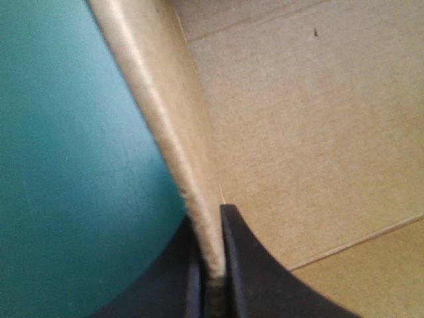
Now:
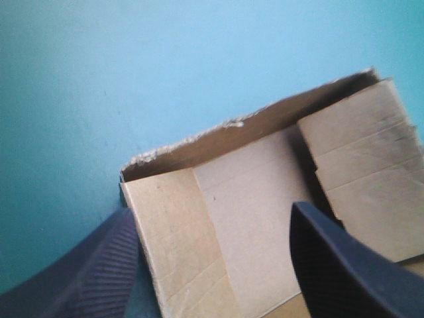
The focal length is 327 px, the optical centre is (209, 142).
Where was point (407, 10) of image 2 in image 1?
out of view
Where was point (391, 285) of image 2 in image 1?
on the gripper
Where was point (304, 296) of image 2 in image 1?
on the gripper
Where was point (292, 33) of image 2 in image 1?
out of view
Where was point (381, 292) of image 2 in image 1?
on the gripper
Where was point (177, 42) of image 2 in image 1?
out of view
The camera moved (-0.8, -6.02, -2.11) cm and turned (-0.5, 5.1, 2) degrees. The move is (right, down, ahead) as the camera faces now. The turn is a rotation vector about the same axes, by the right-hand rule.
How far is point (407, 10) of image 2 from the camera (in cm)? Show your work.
Match in image 1: out of view, so can't triangulate
Depth: about 48.7 cm
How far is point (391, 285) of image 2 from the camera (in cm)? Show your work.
Match in image 1: it moves with the camera, so can't triangulate
Depth: about 6.7 cm
